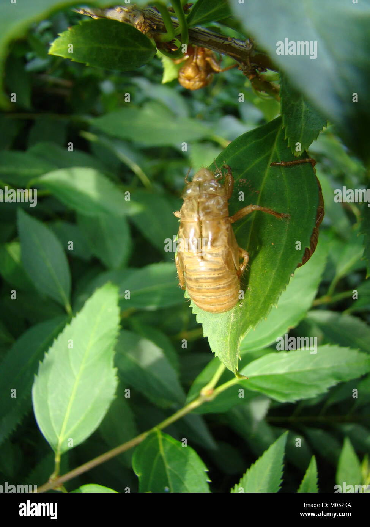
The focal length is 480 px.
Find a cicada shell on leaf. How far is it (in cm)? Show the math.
Position in the image: (211, 242)
Opposite edges: (209, 170), (211, 312)
Span in the image = sqrt((211 - 209)^2 + (312 - 170)^2) = 142 px
Physical span: about 3.1 cm
Depth = focal length * physical span / span in the image = 480 * 3.1 / 142 = 10.5 cm
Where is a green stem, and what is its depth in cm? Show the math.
Position in the image: (141, 436)
Opposite edges: (37, 491), (236, 379)
Span in the image = sqrt((236 - 37)^2 + (491 - 379)^2) = 228 px
Physical span: about 6.0 cm
Depth = focal length * physical span / span in the image = 480 * 6.0 / 228 = 12.6 cm
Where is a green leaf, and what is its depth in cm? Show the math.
Position in the image: (262, 231)
Opposite edges: (235, 370), (279, 117)
Span in the image = sqrt((279 - 235)^2 + (370 - 117)^2) = 257 px
Physical span: about 5.1 cm
Depth = focal length * physical span / span in the image = 480 * 5.1 / 257 = 9.5 cm
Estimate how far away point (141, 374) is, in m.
0.144
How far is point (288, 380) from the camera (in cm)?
12.3
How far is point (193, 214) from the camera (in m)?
0.109
